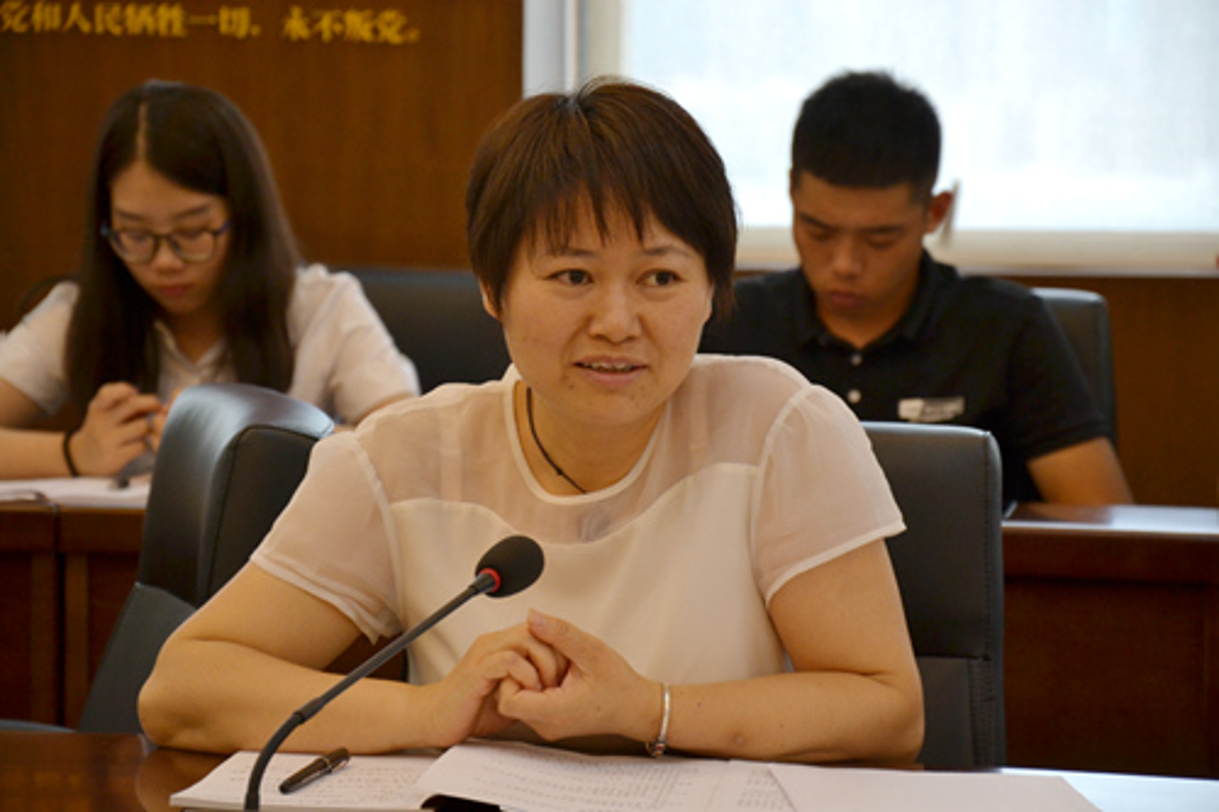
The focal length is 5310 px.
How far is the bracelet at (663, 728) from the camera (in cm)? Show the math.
Endpoints: (670, 687), (652, 757)
True span: about 4.6 cm
Span in the image = sqrt((670 - 652)^2 + (757 - 687)^2) = 72 px
Depth = focal length * true span / span in the image = 5310 * 4.6 / 72 = 339.2 cm
